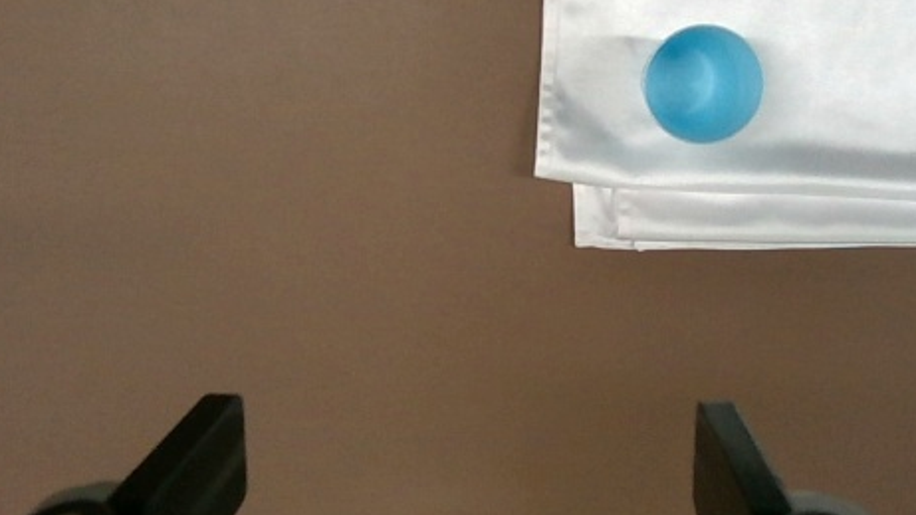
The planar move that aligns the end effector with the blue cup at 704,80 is one hundred twenty-two millimetres right and seventy-six millimetres up.
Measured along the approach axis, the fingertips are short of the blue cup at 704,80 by three hundred eleven millimetres.
